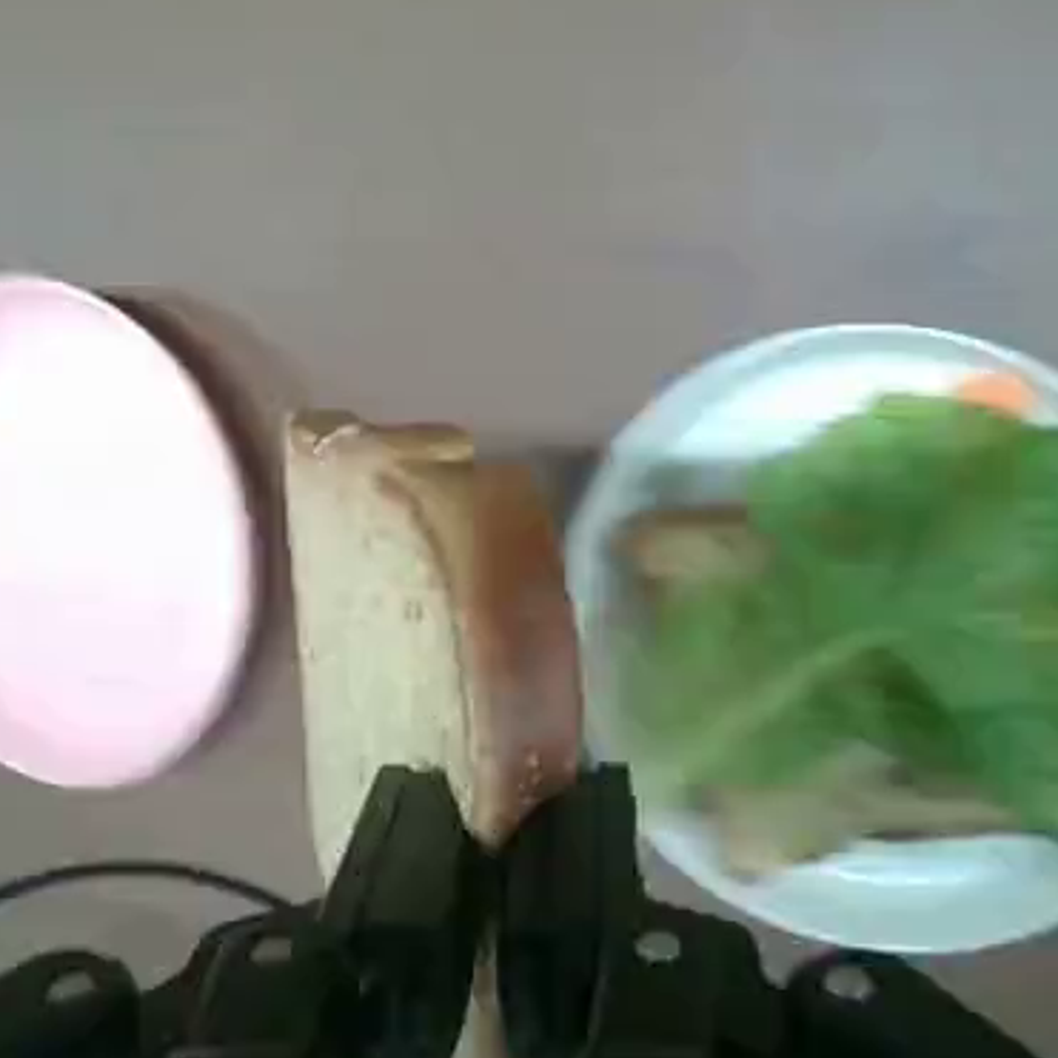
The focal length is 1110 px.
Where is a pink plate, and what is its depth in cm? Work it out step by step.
Location: (61, 557)
Edges: (58, 283), (58, 782)
Span in the image = 782 - 283 = 499 px
Physical span: about 19.4 cm
Depth = focal length * physical span / span in the image = 1110 * 19.4 / 499 = 43.2 cm
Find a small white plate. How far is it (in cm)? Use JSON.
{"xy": [979, 891], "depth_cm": 31.9}
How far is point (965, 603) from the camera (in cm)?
27.8
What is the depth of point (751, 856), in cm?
33.2
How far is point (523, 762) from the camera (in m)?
0.133
